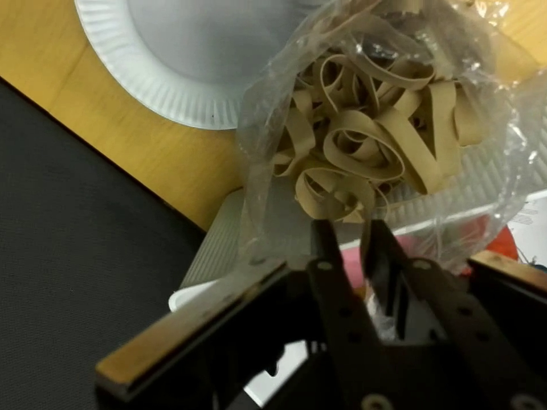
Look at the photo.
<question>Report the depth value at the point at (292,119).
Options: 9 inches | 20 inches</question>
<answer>9 inches</answer>
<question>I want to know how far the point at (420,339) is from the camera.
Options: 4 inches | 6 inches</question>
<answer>4 inches</answer>
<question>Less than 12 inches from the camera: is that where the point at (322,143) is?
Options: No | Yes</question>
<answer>Yes</answer>
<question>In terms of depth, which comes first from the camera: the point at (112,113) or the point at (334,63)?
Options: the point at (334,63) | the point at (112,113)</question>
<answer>the point at (334,63)</answer>
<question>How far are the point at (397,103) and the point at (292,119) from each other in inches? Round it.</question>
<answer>2 inches</answer>
